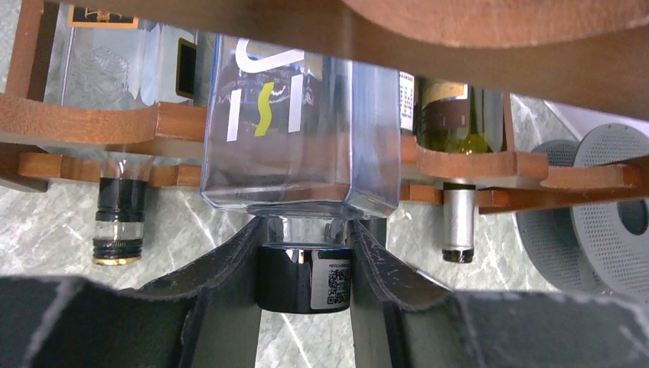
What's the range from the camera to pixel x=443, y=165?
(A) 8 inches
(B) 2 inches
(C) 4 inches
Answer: (A) 8 inches
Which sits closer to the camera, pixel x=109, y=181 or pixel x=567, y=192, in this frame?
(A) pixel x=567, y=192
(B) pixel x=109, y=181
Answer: (B) pixel x=109, y=181
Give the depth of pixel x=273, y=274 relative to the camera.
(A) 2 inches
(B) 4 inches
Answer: (B) 4 inches
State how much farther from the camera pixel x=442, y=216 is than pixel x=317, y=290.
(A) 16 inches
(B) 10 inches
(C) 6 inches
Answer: (B) 10 inches
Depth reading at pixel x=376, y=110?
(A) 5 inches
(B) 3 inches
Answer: (A) 5 inches
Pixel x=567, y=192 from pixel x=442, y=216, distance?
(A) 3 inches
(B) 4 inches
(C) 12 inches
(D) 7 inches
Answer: (B) 4 inches
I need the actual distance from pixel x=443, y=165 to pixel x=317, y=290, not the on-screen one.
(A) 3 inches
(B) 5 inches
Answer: (B) 5 inches
